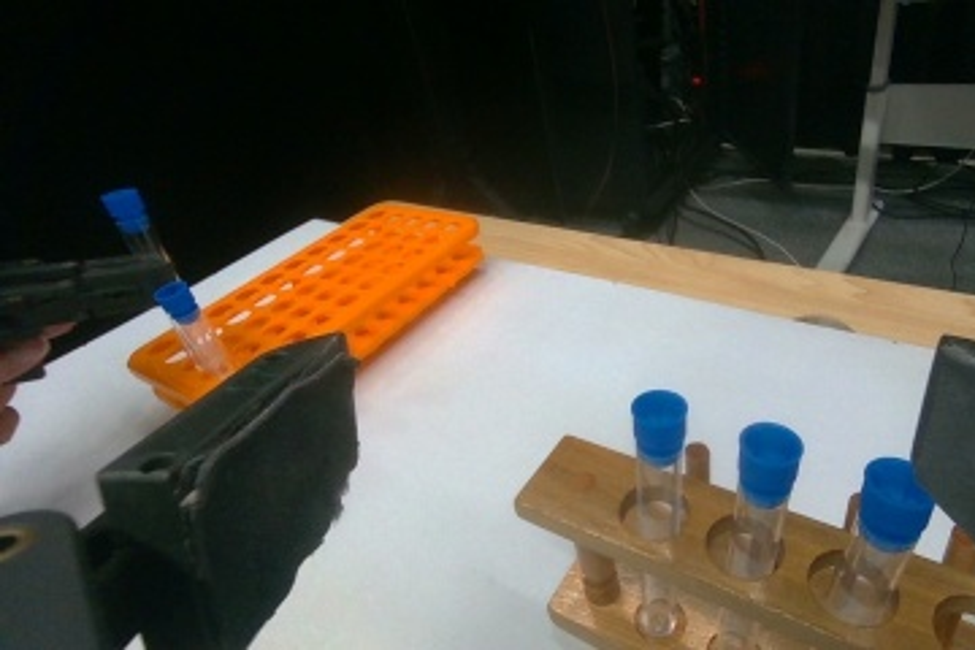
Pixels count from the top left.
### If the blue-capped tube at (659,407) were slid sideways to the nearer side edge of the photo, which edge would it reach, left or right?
Right.

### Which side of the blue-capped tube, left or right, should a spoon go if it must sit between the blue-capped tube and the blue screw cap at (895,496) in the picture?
Right.

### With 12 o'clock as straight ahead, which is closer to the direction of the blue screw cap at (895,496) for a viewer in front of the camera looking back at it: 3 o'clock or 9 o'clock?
9 o'clock.

